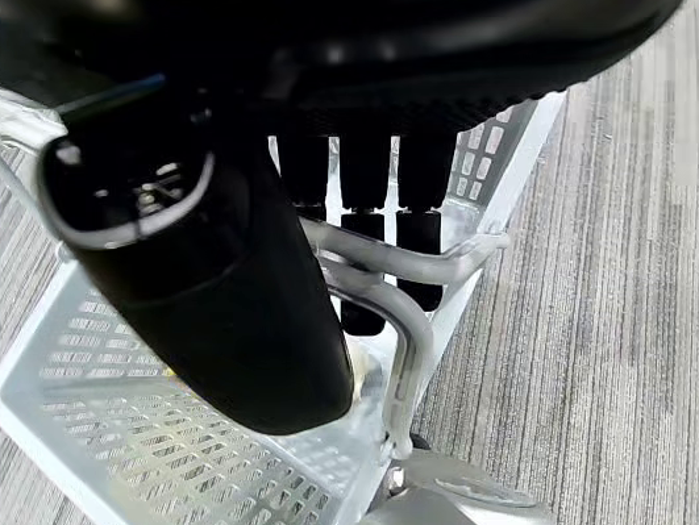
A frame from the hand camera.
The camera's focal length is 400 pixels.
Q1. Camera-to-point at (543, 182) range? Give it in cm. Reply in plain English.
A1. 70.8 cm from the camera.

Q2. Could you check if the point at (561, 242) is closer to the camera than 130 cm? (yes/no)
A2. Yes.

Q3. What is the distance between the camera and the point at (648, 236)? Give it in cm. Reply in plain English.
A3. Its depth is about 67.0 cm.

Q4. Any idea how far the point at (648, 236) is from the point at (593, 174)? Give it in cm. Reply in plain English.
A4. It's about 13.5 cm.

